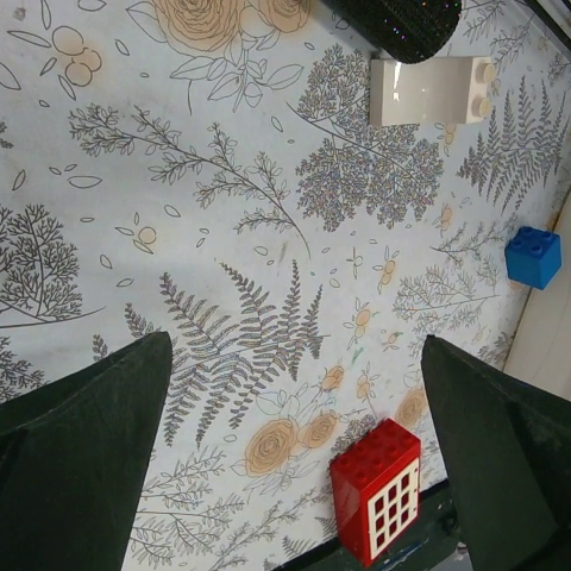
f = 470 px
For a person standing where the camera is and facing the same way, which hand, left or right, is nearer to the blue block @ column 533, row 252?
A) right B) left
Answer: A) right
If this photo were mirrored left to right, would the red block @ column 375, row 476 end up on the right half?
A) no B) yes
Answer: A) no
Would moving the gripper leftward in the image take it from the red block @ column 375, row 476 toward the blue block @ column 533, row 252?
A) yes B) no
Answer: B) no
